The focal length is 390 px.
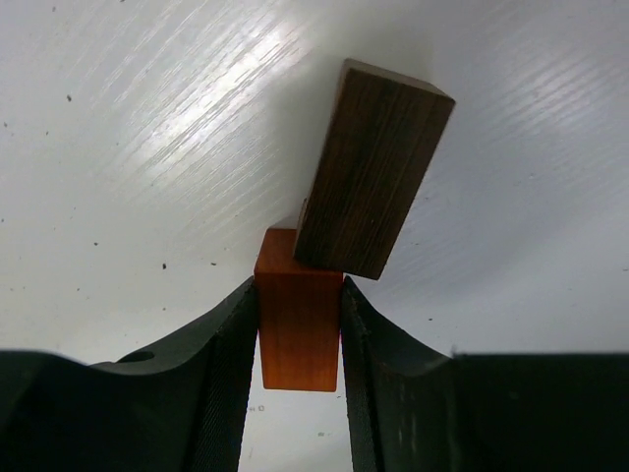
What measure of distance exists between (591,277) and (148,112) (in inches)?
7.19

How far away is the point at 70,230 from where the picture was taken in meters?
0.157

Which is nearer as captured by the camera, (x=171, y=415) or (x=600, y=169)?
(x=171, y=415)

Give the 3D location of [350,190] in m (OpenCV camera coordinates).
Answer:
(0.010, -0.014, 0.112)

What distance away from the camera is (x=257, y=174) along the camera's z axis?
141mm

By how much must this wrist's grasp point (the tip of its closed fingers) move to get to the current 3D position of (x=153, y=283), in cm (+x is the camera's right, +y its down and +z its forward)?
(-6.4, 0.3, 1.9)

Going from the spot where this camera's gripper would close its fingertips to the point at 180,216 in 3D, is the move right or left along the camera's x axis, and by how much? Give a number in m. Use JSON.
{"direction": "left", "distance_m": 0.047}

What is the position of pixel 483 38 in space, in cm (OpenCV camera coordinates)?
(5.1, -6.1, 11.6)

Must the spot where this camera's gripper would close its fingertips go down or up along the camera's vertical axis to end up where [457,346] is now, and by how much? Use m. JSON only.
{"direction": "down", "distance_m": 0.033}

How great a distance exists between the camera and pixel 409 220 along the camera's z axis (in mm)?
148

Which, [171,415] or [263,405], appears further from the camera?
[263,405]

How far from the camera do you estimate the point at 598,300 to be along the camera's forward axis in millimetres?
163

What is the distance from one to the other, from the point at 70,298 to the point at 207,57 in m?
0.127

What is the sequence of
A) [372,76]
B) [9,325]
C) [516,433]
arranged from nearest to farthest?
[516,433], [372,76], [9,325]

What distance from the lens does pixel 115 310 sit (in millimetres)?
177

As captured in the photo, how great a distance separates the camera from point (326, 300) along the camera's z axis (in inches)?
5.08

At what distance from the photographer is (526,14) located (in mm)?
113

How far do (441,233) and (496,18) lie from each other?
0.073 meters

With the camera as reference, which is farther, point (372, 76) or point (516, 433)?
point (372, 76)

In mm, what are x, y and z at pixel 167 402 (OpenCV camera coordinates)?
(-22, 25, 58)

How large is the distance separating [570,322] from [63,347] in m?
0.241

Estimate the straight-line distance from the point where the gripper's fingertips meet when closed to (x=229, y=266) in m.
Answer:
0.033

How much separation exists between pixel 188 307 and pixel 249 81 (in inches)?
4.02

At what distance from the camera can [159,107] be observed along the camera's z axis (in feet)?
0.429

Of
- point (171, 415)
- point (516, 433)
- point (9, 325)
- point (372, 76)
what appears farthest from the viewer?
point (9, 325)

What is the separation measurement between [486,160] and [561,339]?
9.8 cm

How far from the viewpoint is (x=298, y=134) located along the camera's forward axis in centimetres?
13.3
